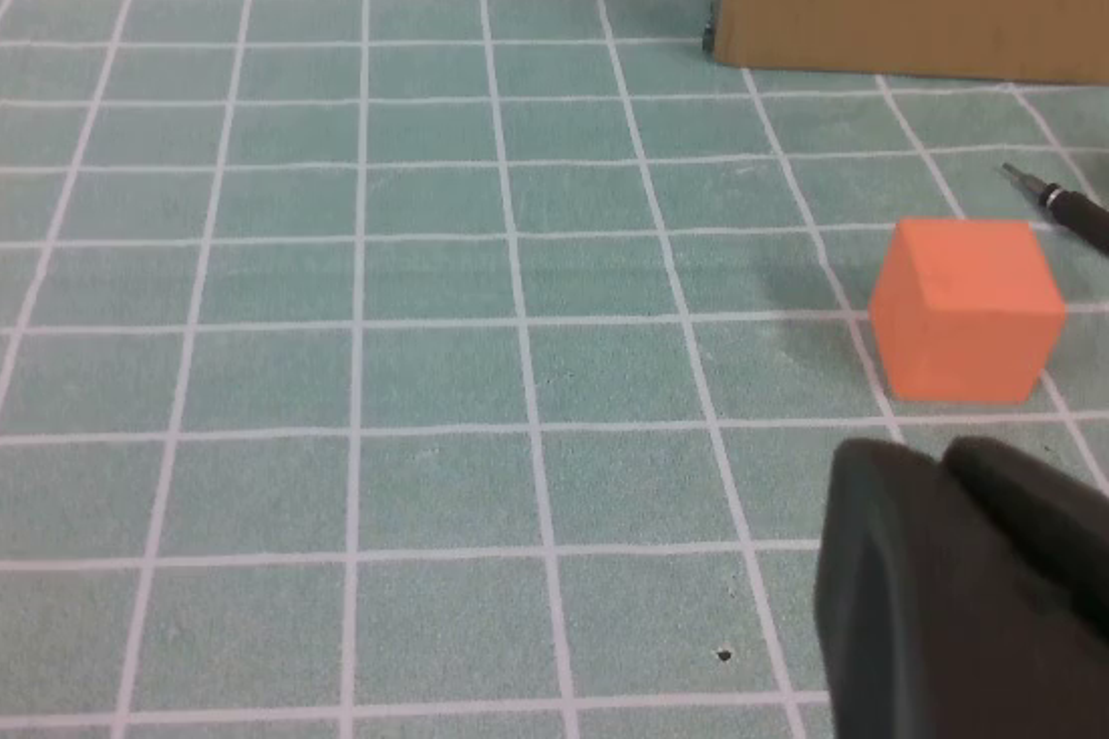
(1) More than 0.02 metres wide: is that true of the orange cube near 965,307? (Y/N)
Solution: Y
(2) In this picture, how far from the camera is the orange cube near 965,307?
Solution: Roughly 31.8 centimetres.
